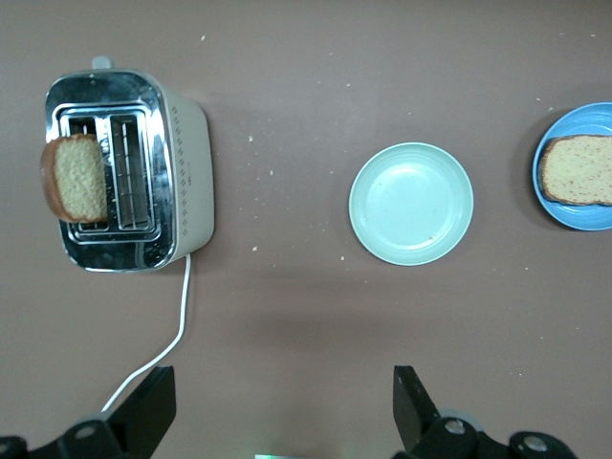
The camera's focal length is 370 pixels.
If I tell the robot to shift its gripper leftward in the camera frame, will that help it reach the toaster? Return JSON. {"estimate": "yes"}
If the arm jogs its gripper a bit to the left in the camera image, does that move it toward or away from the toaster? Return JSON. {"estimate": "toward"}
